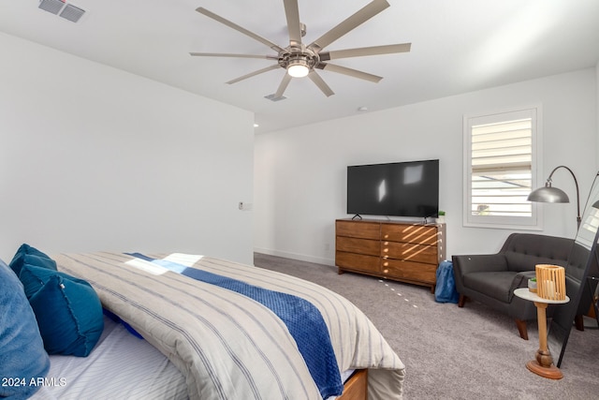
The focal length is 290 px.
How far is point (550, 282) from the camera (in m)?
2.035
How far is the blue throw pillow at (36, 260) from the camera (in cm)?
150.9
